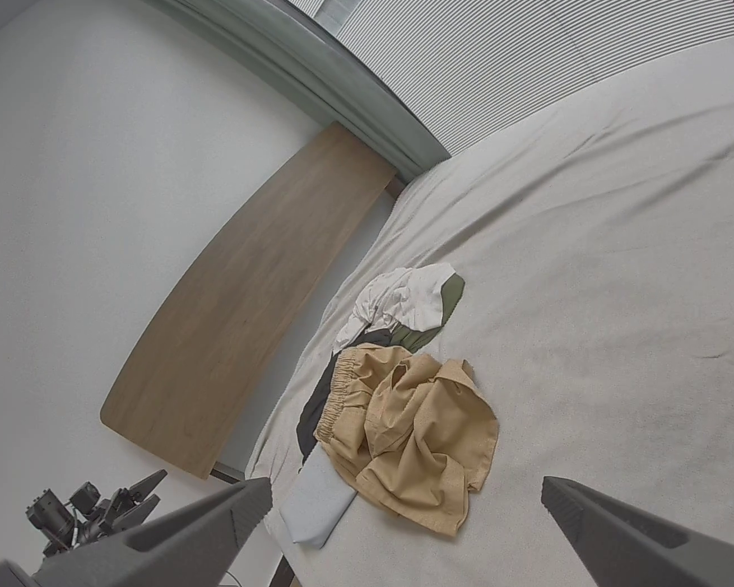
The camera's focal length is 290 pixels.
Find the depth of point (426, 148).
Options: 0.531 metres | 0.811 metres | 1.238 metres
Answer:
1.238 metres
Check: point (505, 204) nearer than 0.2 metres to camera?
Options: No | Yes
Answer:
No
